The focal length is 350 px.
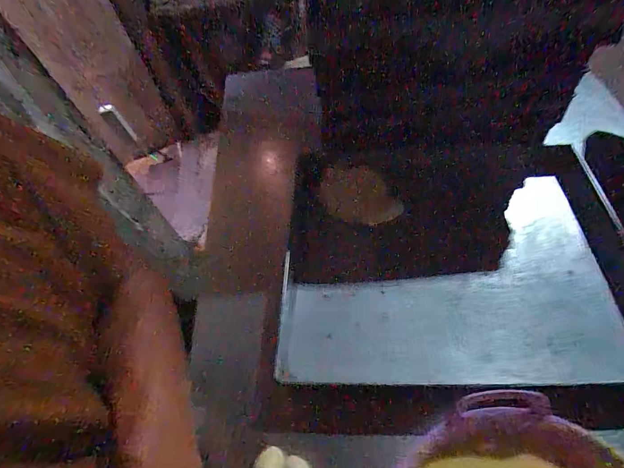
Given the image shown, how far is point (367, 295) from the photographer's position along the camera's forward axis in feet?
1.748

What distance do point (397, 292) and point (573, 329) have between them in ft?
0.846

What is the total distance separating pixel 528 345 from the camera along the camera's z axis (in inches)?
18.55

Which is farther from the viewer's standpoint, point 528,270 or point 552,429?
point 528,270

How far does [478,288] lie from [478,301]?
0.069 ft

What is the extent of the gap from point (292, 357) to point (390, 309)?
0.522ft

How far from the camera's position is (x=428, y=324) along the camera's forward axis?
1.652 feet

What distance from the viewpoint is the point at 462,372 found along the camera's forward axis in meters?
0.464

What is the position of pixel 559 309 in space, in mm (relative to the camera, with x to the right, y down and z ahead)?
(376, 114, 493)

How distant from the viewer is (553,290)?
50.8 cm

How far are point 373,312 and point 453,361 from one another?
131mm

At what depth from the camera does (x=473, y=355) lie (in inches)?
18.67

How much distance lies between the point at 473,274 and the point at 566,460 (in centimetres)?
26.7

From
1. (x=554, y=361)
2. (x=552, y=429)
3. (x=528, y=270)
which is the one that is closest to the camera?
(x=552, y=429)

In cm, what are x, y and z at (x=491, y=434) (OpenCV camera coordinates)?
(18.4, 20.3, 33.9)

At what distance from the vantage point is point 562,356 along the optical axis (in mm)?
456

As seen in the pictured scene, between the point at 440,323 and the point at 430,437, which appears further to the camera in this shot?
the point at 440,323

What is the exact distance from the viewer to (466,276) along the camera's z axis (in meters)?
0.531

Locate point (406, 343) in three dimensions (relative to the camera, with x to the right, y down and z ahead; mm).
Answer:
(141, 159, 498)

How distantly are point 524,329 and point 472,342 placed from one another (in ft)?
0.267

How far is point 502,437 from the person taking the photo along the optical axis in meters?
0.336

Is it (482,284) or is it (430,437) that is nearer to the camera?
(430,437)

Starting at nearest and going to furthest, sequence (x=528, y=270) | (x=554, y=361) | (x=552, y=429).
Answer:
(x=552, y=429)
(x=554, y=361)
(x=528, y=270)
